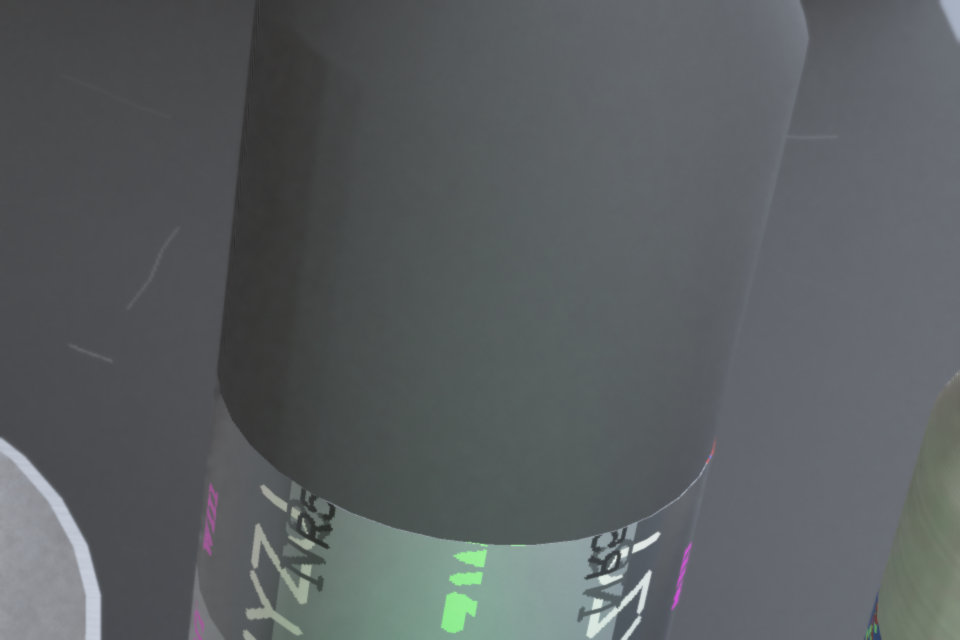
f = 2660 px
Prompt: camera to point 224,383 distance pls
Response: Around 45.1 centimeters

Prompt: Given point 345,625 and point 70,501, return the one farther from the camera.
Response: Point 70,501

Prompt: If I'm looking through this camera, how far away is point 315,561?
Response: Around 44.0 centimeters

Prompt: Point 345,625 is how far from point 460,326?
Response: Around 6.5 centimeters

